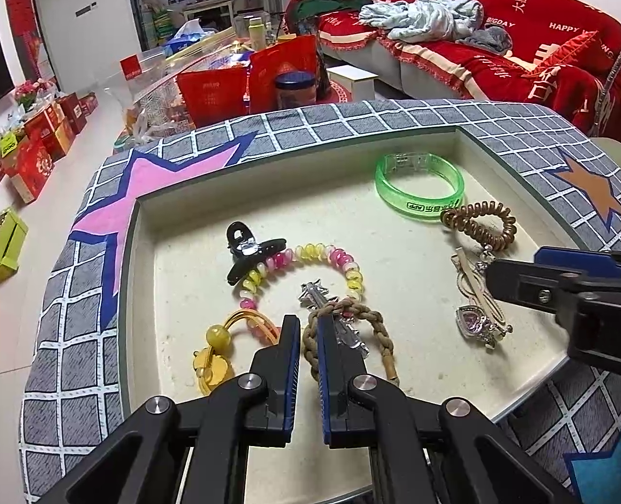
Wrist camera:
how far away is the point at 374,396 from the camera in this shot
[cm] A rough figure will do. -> Around 7 cm.
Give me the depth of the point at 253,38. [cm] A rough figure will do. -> It's 80 cm away.
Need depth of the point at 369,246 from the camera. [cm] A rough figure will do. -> About 19 cm.
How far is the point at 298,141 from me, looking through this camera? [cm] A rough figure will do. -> Roughly 30 cm from the viewpoint.
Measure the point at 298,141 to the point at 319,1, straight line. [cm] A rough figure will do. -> ~263 cm
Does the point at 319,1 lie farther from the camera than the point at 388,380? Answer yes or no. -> Yes.
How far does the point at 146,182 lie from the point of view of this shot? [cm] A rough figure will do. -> Around 27 cm.
